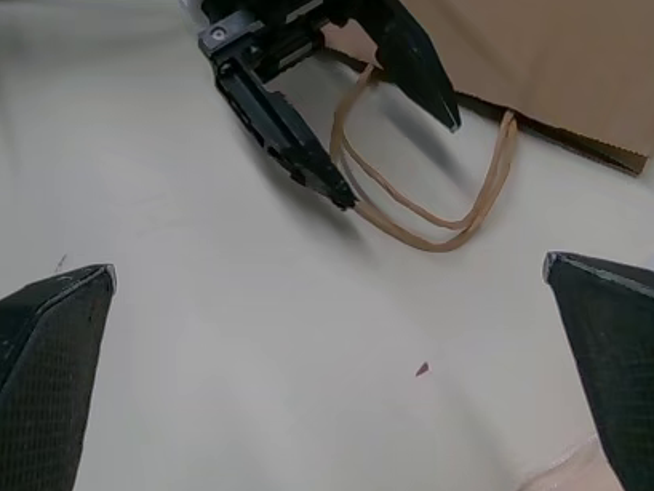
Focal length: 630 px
<question>Work out which of the spot at pixel (350,408) and the spot at pixel (613,37) is closer to the camera. Use a full sentence.</question>
<answer>The nearer to the camera, of the spot at pixel (350,408) and the spot at pixel (613,37), is the spot at pixel (350,408).</answer>
<question>Work out which of the spot at pixel (414,64) and the spot at pixel (202,467) is closer to the camera. Use a full sentence.</question>
<answer>The nearer to the camera, of the spot at pixel (414,64) and the spot at pixel (202,467), is the spot at pixel (202,467).</answer>
<question>Work out which of the spot at pixel (494,157) and the spot at pixel (430,456) is closer to the camera. Use a full sentence.</question>
<answer>The nearer to the camera, of the spot at pixel (494,157) and the spot at pixel (430,456), is the spot at pixel (430,456).</answer>
<question>For this image, determine the depth of the spot at pixel (418,133). Measure in mm. Use a full sentence.</question>
<answer>From the lens, the spot at pixel (418,133) is about 296 millimetres away.</answer>
<question>how far the spot at pixel (202,467) from the spot at pixel (613,37)
Measure in mm. Use a full sentence.</question>
<answer>Taking depth into account, the spot at pixel (202,467) and the spot at pixel (613,37) are 257 millimetres apart.</answer>
